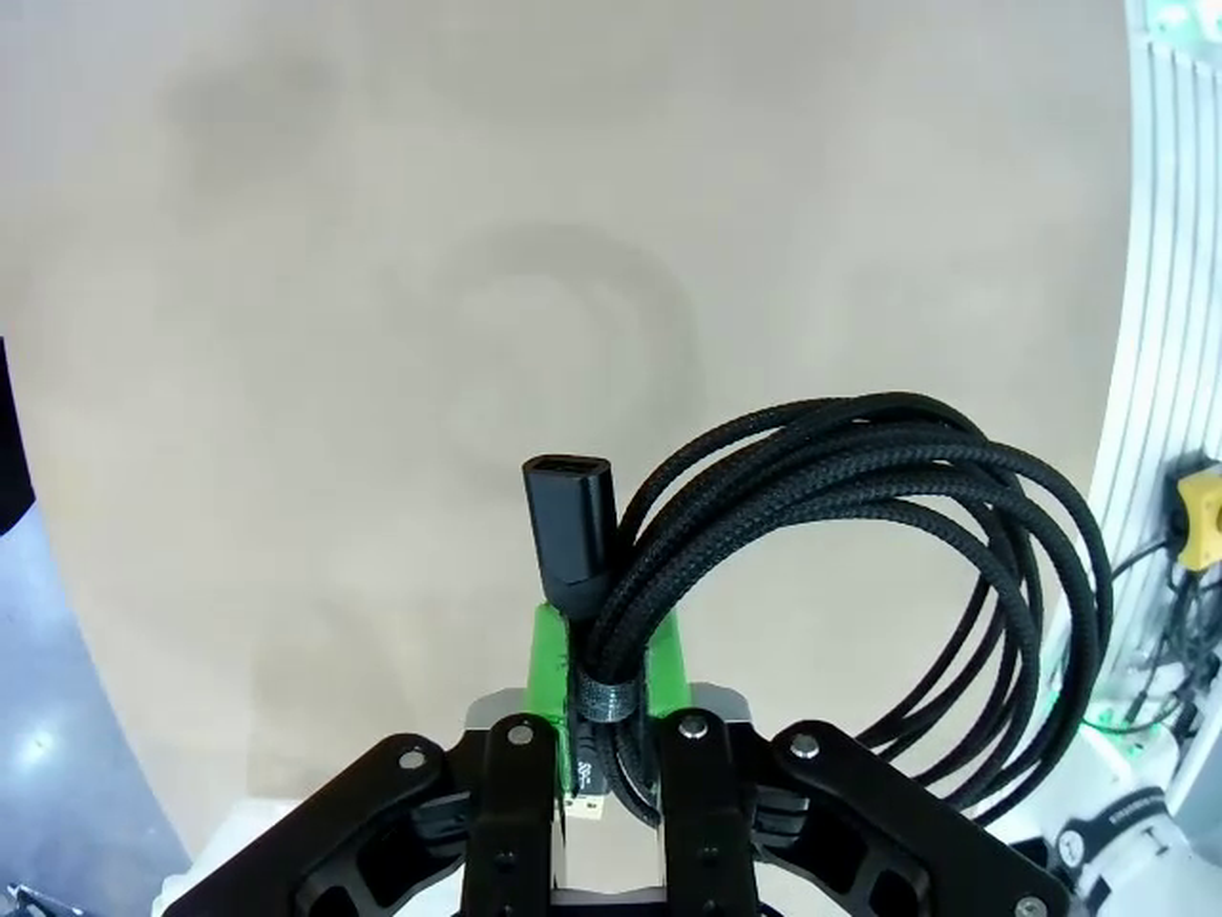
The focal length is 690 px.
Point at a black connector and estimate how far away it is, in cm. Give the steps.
Pixel: (568, 514)
Opposite edges: (564, 456), (589, 618)
Apparent span = √((589 - 564)² + (618 - 456)²) = 164 px
True span ≈ 3.3 cm
Distance = focal length × true span / apparent span = 690 × 3.3 / 164 = 13.9 cm
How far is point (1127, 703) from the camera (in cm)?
54.2
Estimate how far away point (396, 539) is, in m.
0.318
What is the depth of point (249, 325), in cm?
27.9
